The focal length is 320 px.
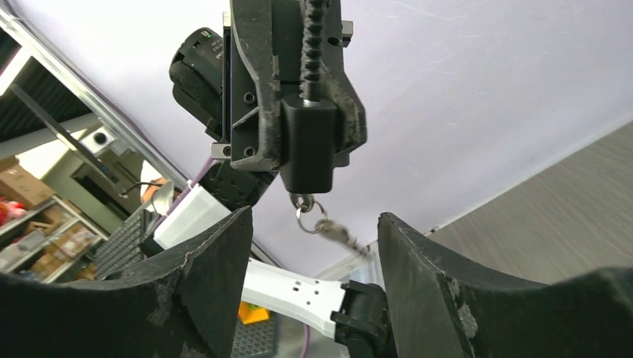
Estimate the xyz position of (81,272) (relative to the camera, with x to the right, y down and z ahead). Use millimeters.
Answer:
(-2436, 954, 3289)

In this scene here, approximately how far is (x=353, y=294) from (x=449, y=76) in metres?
0.431

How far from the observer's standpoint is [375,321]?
420 mm

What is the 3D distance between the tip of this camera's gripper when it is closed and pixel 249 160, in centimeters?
4.0

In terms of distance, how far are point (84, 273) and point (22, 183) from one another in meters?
1.068

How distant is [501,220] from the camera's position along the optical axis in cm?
56.6

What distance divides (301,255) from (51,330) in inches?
30.97

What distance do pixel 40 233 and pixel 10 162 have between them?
78.1cm

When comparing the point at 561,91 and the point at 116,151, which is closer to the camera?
the point at 561,91

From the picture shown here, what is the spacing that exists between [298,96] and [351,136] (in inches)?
0.91

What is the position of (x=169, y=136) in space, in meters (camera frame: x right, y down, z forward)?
(-0.320, -0.094, 0.690)

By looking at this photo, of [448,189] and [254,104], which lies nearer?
[254,104]

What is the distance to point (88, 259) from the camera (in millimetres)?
3388

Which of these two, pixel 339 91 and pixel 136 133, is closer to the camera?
pixel 339 91

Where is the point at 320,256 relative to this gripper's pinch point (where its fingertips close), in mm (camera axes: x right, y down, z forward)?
(9, 174, 657)

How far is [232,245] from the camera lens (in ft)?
0.378

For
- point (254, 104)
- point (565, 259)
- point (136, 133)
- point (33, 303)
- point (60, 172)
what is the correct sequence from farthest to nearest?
point (60, 172)
point (136, 133)
point (565, 259)
point (254, 104)
point (33, 303)

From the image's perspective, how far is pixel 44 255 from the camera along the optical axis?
10.020 ft

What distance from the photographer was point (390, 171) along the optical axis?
0.693m

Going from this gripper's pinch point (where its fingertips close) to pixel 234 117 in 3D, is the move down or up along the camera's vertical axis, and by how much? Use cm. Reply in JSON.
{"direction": "up", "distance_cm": 5.0}

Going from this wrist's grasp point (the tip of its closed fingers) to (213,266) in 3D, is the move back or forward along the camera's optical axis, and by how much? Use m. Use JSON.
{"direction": "back", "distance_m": 0.056}

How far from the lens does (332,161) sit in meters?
0.109

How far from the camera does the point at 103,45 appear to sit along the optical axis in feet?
2.016

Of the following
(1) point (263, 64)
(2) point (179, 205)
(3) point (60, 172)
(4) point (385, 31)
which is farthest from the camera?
(3) point (60, 172)

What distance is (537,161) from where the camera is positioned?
2.163 ft

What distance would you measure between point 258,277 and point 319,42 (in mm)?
410

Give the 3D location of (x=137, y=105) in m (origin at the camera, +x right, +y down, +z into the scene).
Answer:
(-0.374, -0.154, 0.664)
